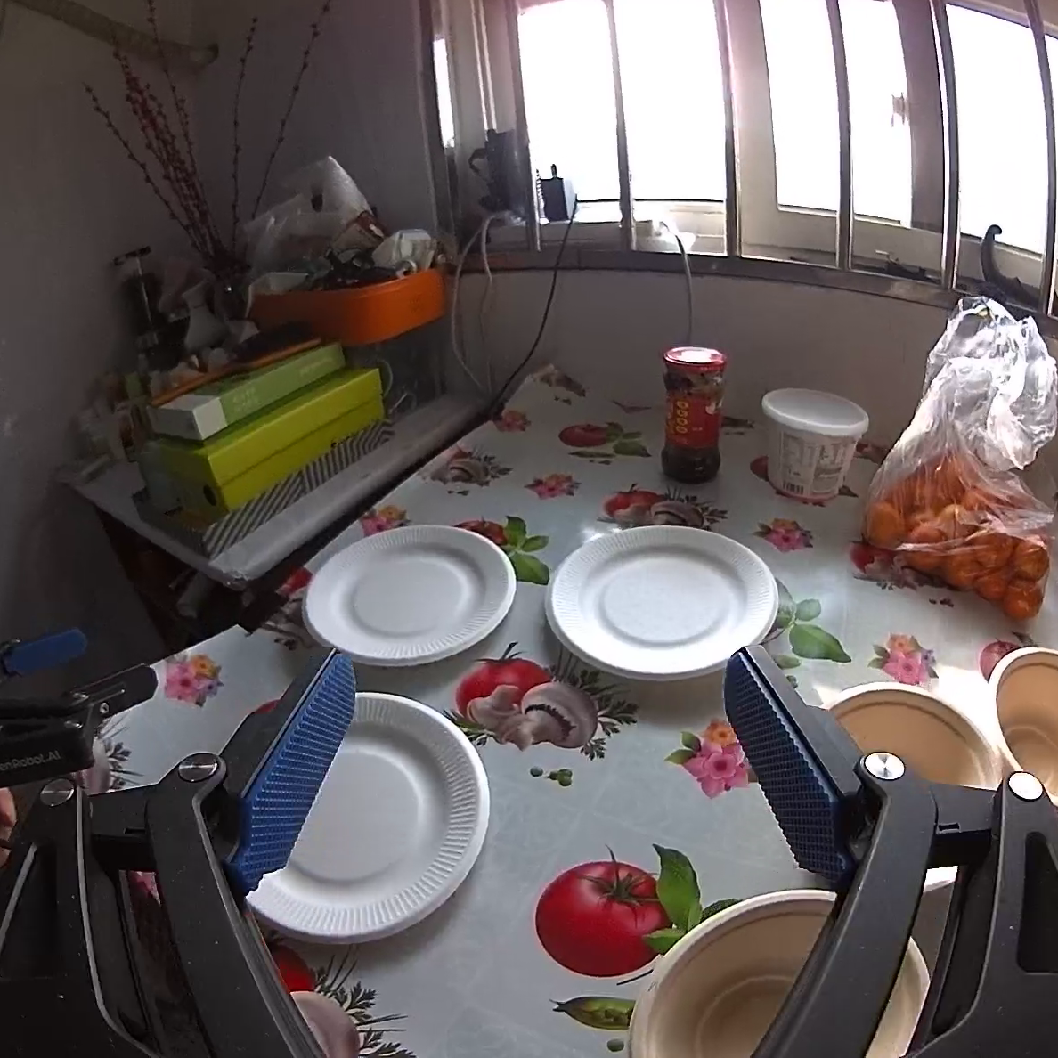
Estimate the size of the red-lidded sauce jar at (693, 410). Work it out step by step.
True size: about 14.4 cm
Opposite edges: (691, 483), (695, 347)
Size in pixels = sqrt((695 - 691)^2 + (483 - 347)^2) = 136 px
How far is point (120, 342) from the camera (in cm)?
86.2
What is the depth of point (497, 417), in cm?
74.7
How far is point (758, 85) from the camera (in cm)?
51.3
